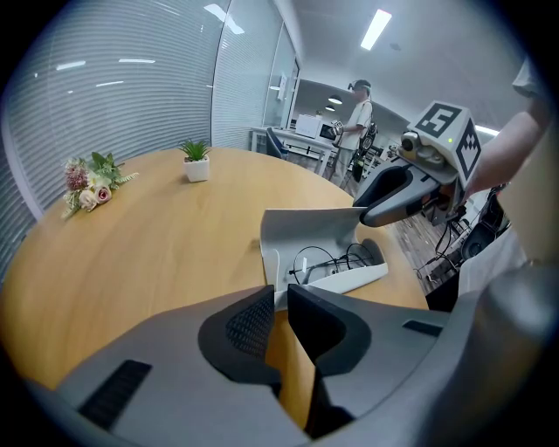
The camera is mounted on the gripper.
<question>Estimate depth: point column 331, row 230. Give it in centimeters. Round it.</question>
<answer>It's about 16 cm away.</answer>
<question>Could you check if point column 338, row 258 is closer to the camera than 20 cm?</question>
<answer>yes</answer>
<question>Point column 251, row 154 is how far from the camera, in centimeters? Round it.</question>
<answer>The depth is 48 cm.</answer>
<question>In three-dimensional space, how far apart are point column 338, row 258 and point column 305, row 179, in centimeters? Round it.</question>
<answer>Around 27 cm.</answer>
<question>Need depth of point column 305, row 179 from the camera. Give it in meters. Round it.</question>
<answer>That's 0.37 m.</answer>
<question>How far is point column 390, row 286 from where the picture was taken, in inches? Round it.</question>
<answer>It's about 6 in away.</answer>
